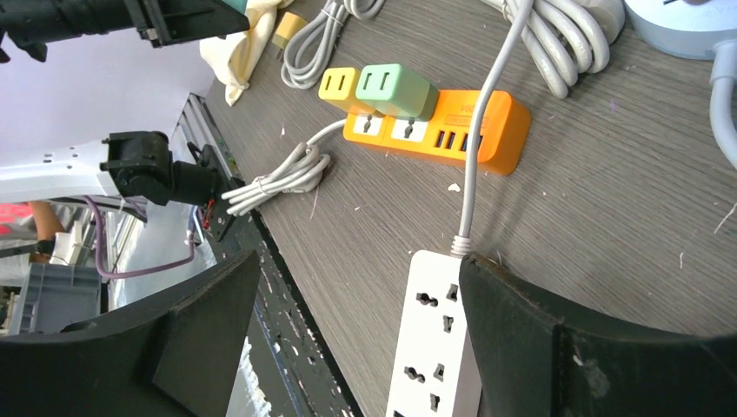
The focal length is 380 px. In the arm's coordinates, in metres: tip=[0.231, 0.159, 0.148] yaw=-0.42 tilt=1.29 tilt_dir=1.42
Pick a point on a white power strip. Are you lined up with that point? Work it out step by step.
White power strip: at (436, 368)
Going straight down, the gripper lands at: (503, 287)
Error right in the picture: about -0.034 m
Error up in the picture: about -0.050 m
Picture right, in the arm's axes = (cos(yaw), sin(yaw)) = (cos(-0.42), sin(-0.42)) = (0.913, -0.408)
Picture up, in the arm's axes = (-sin(yaw), cos(yaw)) = (0.408, 0.913)
Move = error right * picture right + error up * picture up = -0.034 * (0.913, -0.408) + (-0.050) * (0.408, 0.913) = (-0.051, -0.032) m
New position = tip + move = (0.231, 0.159) + (-0.051, -0.032) = (0.180, 0.127) m
Distance to move = sqrt((-0.051)^2 + (-0.032)^2) = 0.060 m
Lined up (within 0.02 m)? 0.060 >= 0.02, so no
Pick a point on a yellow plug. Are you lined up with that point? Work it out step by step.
Yellow plug: at (339, 84)
Going straight down, the gripper lands at: (503, 287)
Error right in the picture: about -0.078 m
Error up in the picture: about 0.155 m
Picture right, in the arm's axes = (cos(yaw), sin(yaw)) = (cos(-0.42), sin(-0.42)) = (0.913, -0.408)
Picture up, in the arm's axes = (-sin(yaw), cos(yaw)) = (0.408, 0.913)
Move = error right * picture right + error up * picture up = -0.078 * (0.913, -0.408) + 0.155 * (0.408, 0.913) = (-0.008, 0.173) m
New position = tip + move = (0.231, 0.159) + (-0.008, 0.173) = (0.223, 0.332) m
Distance to move = sqrt((-0.008)^2 + 0.173^2) = 0.173 m
Lined up (within 0.02 m)? 0.173 >= 0.02, so no
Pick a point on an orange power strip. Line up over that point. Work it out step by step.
Orange power strip: at (434, 139)
Going straight down, the gripper lands at: (503, 287)
Error right in the picture: about -0.024 m
Error up in the picture: about 0.104 m
Picture right, in the arm's axes = (cos(yaw), sin(yaw)) = (cos(-0.42), sin(-0.42)) = (0.913, -0.408)
Picture up, in the arm's axes = (-sin(yaw), cos(yaw)) = (0.408, 0.913)
Move = error right * picture right + error up * picture up = -0.024 * (0.913, -0.408) + 0.104 * (0.408, 0.913) = (0.021, 0.105) m
New position = tip + move = (0.231, 0.159) + (0.021, 0.105) = (0.252, 0.264) m
Distance to move = sqrt(0.021^2 + 0.105^2) = 0.107 m
Lined up before the move (within 0.02 m)? 0.107 >= 0.02, so no
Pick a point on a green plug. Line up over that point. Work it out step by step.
Green plug: at (395, 90)
Going straight down, the gripper lands at: (503, 287)
Error right in the picture: about -0.024 m
Error up in the picture: about 0.123 m
Picture right, in the arm's axes = (cos(yaw), sin(yaw)) = (cos(-0.42), sin(-0.42)) = (0.913, -0.408)
Picture up, in the arm's axes = (-sin(yaw), cos(yaw)) = (0.408, 0.913)
Move = error right * picture right + error up * picture up = -0.024 * (0.913, -0.408) + 0.123 * (0.408, 0.913) = (0.028, 0.122) m
New position = tip + move = (0.231, 0.159) + (0.028, 0.122) = (0.259, 0.281) m
Distance to move = sqrt(0.028^2 + 0.122^2) = 0.125 m
Lined up before the move (within 0.02 m)? 0.125 >= 0.02, so no
